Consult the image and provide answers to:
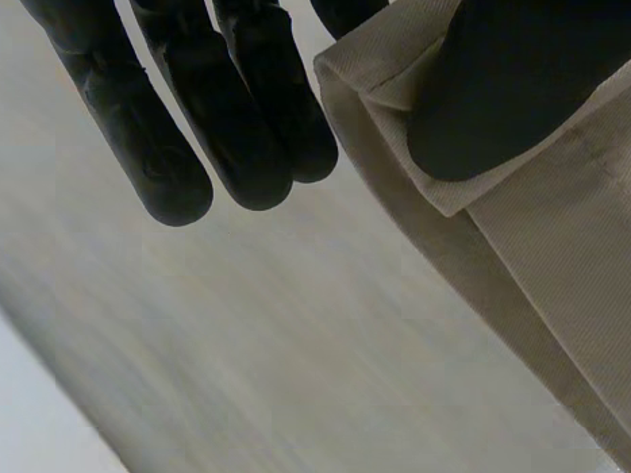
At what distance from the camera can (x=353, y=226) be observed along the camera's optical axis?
20.77 inches

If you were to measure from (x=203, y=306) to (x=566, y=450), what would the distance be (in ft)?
1.26

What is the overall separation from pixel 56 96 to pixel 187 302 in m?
0.25

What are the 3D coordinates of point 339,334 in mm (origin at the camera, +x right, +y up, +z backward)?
(24, -97, -531)

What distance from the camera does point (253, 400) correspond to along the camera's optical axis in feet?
1.76

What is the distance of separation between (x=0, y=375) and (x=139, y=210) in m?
0.22

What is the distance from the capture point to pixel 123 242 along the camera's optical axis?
0.54m

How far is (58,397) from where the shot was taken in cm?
54.8

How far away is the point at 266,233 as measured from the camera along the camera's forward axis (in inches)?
20.94

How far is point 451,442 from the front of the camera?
52.8cm

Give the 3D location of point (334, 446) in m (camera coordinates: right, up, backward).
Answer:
(0.019, -0.208, -0.534)

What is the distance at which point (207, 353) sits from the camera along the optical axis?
0.54 meters

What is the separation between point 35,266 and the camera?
21.50 inches

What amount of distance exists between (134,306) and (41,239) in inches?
4.73

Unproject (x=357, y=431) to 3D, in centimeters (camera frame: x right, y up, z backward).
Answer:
(4.2, -19.3, -53.2)

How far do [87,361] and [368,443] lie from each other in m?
0.30

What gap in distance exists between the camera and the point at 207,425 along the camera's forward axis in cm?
54.0

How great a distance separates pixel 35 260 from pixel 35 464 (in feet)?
0.67
